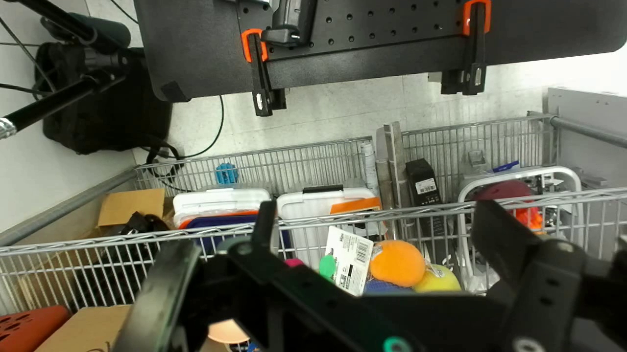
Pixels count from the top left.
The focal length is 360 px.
Looking at this photo, is the spot at pixel column 549, row 76 farther from the camera than the spot at pixel column 265, row 38?
Answer:
Yes
i need the depth for the spot at pixel column 463, row 113
Answer:
Around 122.1 centimetres
Can you tell how far the spot at pixel column 542, row 97 is from the camera?
Answer:
Around 117.4 centimetres
Which of the spot at pixel column 44, row 215 and the spot at pixel column 113, row 214 is the camera farther from?
Answer:
The spot at pixel column 113, row 214
Depth estimate for the spot at pixel column 213, row 265, please.
Answer:
Around 11.4 centimetres
